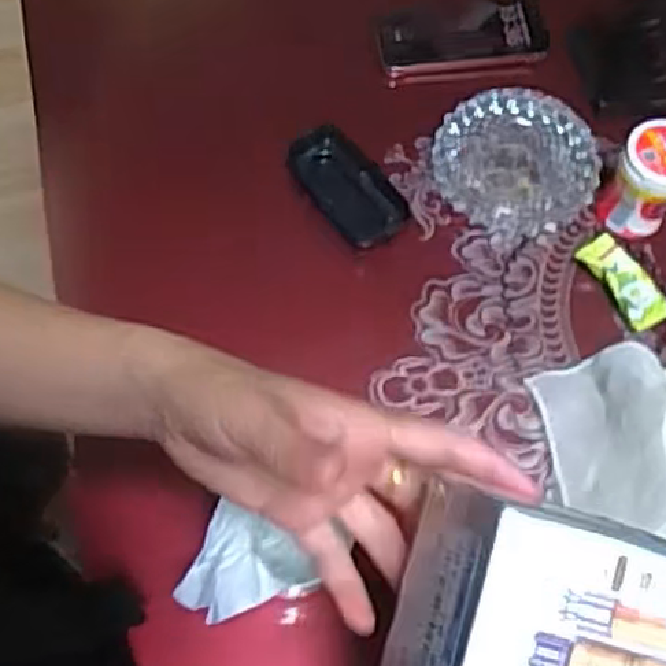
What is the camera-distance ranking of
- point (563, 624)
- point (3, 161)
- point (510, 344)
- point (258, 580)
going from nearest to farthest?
point (563, 624)
point (258, 580)
point (510, 344)
point (3, 161)

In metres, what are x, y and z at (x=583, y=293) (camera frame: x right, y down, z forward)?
(0.191, -0.030, 0.696)

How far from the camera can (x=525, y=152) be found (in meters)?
0.730

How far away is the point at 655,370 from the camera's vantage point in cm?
61.4

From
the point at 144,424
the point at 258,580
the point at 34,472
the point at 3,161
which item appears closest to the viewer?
the point at 144,424

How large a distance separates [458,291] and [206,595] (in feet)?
1.019

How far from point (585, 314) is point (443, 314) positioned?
0.356 ft

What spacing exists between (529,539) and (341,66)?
1.966 ft

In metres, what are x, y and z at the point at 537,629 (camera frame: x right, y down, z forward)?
(0.054, 0.079, 0.242)

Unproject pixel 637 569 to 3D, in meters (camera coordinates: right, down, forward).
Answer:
(0.081, 0.063, 0.245)

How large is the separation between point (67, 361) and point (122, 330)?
28 mm

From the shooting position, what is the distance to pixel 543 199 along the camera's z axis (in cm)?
71.2

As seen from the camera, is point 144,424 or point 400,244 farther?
point 400,244

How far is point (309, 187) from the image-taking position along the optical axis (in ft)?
2.333

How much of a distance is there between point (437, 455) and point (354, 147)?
0.418 m

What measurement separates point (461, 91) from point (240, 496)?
1.608 ft

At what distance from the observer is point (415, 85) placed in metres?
0.759

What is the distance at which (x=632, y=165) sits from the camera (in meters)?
0.649

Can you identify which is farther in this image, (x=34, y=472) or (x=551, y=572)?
(x=34, y=472)

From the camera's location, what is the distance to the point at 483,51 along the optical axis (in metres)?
0.770

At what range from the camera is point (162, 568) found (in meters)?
0.620

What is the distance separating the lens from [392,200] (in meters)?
0.703

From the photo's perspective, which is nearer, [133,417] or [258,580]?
[133,417]
